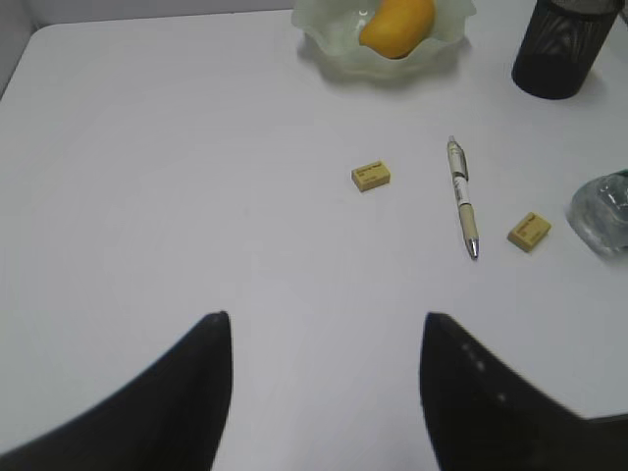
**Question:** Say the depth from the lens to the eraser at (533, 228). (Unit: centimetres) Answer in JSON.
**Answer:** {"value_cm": 41.6}

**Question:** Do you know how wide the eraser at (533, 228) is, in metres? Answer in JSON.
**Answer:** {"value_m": 0.022}

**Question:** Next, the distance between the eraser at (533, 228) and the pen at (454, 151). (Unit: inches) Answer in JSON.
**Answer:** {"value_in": 4.3}

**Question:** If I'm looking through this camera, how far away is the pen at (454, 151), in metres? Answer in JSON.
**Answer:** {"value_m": 0.479}

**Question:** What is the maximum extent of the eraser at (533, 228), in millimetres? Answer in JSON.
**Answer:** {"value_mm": 34}

